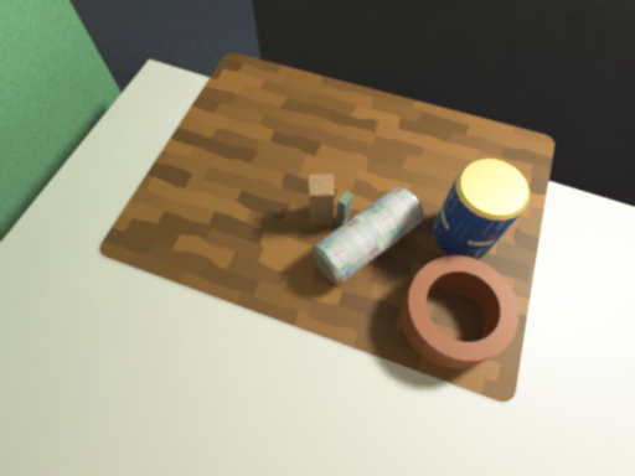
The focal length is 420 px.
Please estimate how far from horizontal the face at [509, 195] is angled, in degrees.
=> 0°
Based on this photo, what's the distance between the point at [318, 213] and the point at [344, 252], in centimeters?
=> 7.0 cm
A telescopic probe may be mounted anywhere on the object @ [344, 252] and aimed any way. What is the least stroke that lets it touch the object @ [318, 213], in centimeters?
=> 1.9 cm
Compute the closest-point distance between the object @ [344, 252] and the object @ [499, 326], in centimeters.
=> 4.7 cm
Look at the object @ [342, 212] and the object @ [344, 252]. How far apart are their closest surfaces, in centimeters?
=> 0.7 cm
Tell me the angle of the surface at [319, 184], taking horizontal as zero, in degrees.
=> 0°
